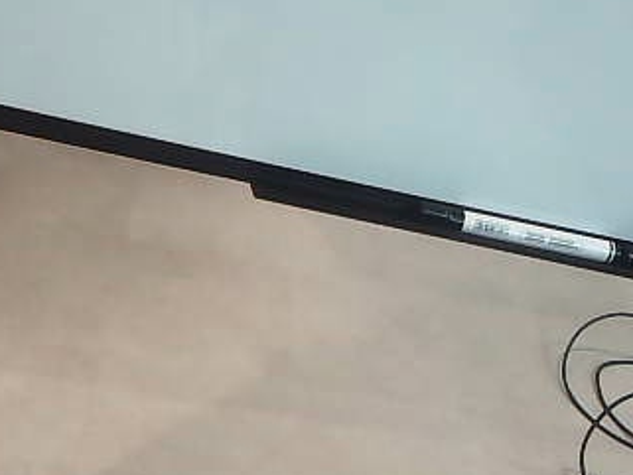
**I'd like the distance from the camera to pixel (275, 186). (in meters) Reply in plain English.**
From the viewpoint of this photo, pixel (275, 186) is 0.566 meters away.

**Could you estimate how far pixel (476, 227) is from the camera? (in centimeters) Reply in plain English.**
Along the camera's viewing axis, pixel (476, 227) is 58.4 centimeters out.

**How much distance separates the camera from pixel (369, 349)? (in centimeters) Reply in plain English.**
The camera sees pixel (369, 349) at a depth of 155.8 centimeters.

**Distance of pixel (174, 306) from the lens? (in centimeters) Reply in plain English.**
The z-distance from the camera to pixel (174, 306) is 151.8 centimeters.

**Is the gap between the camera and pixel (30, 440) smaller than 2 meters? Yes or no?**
yes

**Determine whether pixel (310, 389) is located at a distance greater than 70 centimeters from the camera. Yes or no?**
yes

